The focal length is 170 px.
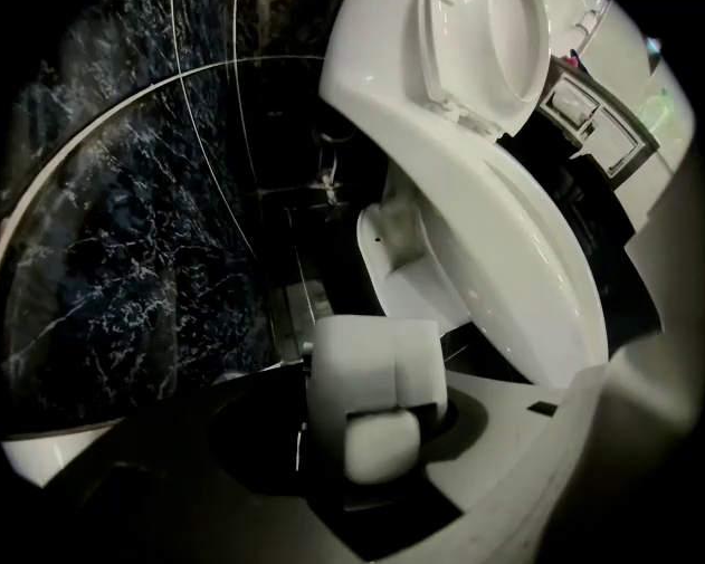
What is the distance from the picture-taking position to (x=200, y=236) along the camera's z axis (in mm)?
126

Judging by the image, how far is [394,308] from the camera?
0.463 m

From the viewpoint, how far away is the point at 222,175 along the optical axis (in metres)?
0.189

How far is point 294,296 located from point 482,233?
0.419 metres

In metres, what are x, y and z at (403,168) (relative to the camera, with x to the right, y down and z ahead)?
(0.055, -0.121, 0.156)

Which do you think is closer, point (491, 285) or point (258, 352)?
point (491, 285)

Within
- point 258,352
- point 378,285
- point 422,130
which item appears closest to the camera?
point 422,130

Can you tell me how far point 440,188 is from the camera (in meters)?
0.131

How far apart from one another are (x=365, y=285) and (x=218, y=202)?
39.8 centimetres

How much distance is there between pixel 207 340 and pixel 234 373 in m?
0.051

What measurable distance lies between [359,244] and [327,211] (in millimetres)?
171

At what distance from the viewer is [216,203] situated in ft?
0.546

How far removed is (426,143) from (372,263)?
38.6cm

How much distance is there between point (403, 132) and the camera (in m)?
0.138

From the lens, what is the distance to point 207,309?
12.1 cm

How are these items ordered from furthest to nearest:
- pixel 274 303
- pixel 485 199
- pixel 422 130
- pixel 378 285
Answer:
1. pixel 378 285
2. pixel 274 303
3. pixel 422 130
4. pixel 485 199

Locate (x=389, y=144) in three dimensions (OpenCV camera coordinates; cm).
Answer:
(4.3, -15.7, 16.0)

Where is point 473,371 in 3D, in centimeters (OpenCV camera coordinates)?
(38.5, 28.6, 44.0)

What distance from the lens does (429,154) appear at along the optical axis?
0.127 meters

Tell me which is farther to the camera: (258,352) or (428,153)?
(258,352)

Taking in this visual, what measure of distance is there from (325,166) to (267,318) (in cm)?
54.0

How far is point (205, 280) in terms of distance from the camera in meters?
0.126
